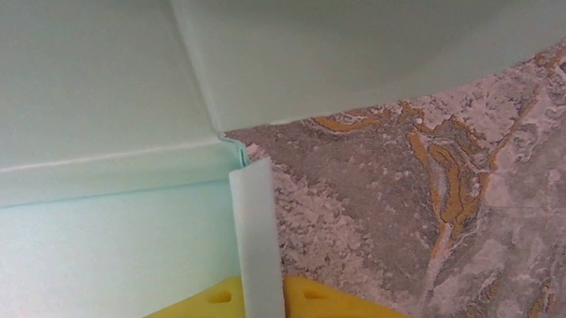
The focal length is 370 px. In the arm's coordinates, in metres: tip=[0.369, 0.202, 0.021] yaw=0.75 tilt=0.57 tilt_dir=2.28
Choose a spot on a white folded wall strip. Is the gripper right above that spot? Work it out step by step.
White folded wall strip: pixel (260, 261)
Where the gripper would land: (272, 296)
Gap right in the picture: about -0.003 m
Gap up in the picture: about 0.014 m
Picture right, in the arm's axes = (cos(yaw), sin(yaw)) = (cos(0.75), sin(0.75)) = (0.732, 0.682)
Picture up, in the arm's axes = (-sin(yaw), cos(yaw)) = (-0.682, 0.732)
Move = gap right * picture right + gap up * picture up = -0.003 * (0.732, 0.682) + 0.014 * (-0.682, 0.732) = (-0.012, 0.008) m
New position = tip + move = (0.369, 0.202) + (-0.012, 0.008) = (0.357, 0.210) m
Distance to move = sqrt((-0.012)^2 + 0.008^2) = 0.014 m
Lined up (within 0.02 m)? 0.014 < 0.02, so yes
